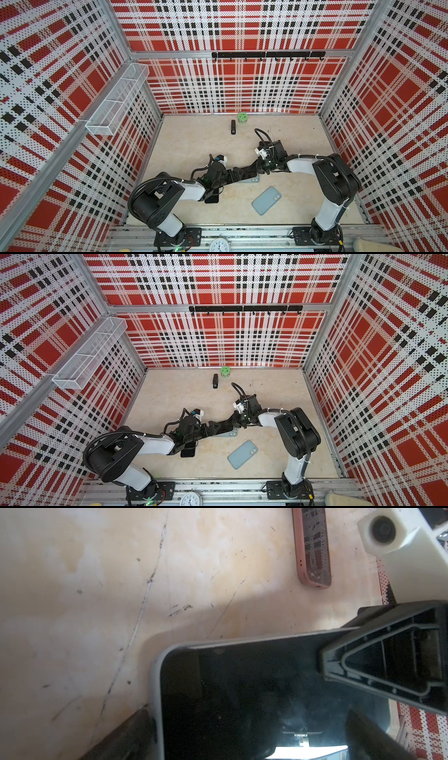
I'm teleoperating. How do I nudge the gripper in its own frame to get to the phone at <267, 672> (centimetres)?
right: 1.2 cm, up: 0.3 cm, forward: 2.8 cm
